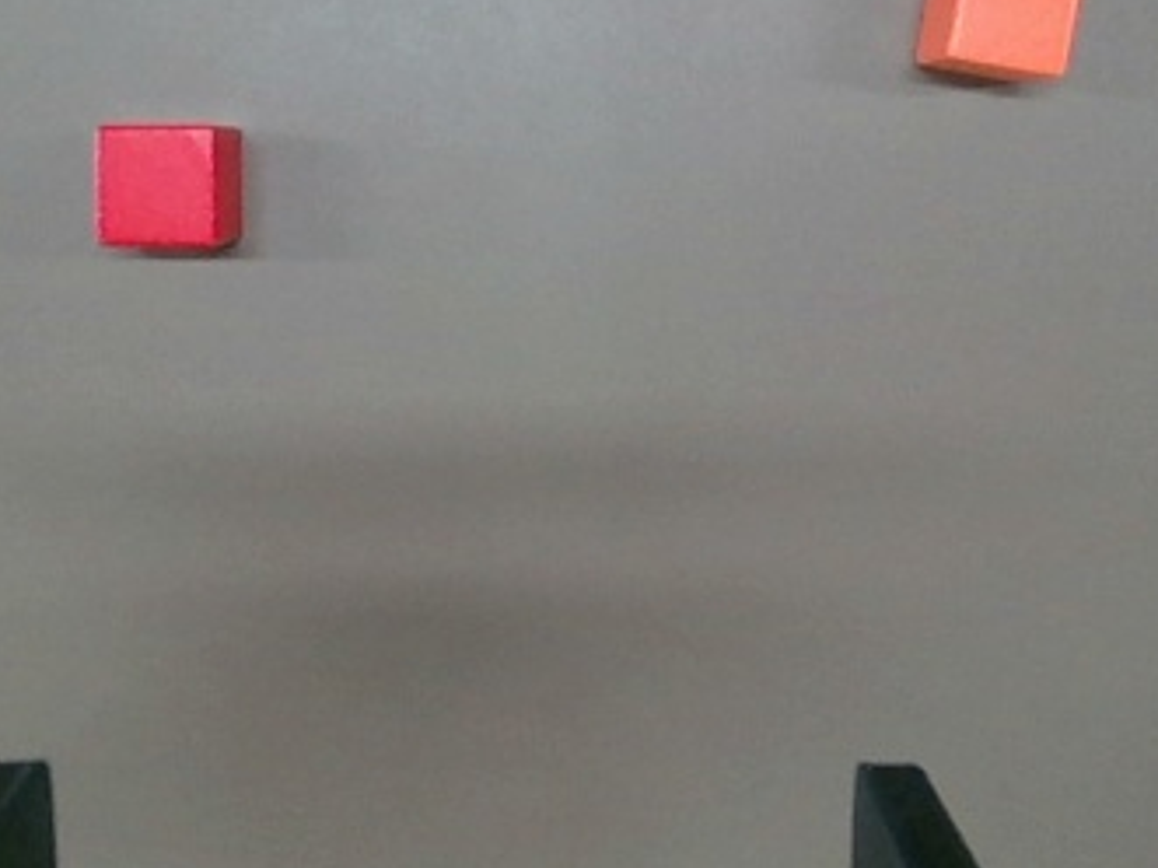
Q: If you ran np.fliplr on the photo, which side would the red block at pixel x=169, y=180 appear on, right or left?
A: right
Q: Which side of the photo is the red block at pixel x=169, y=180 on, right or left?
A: left
